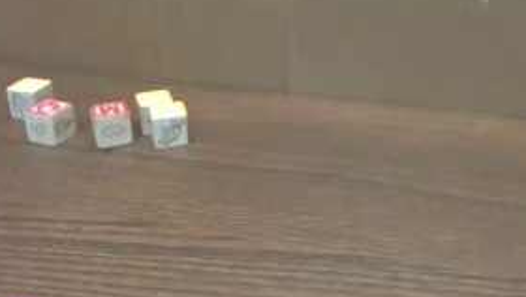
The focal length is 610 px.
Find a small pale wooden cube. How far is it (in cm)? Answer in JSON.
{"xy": [51, 115], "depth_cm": 52.9}
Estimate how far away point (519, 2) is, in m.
0.571
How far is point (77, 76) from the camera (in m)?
0.689
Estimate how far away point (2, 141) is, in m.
0.541
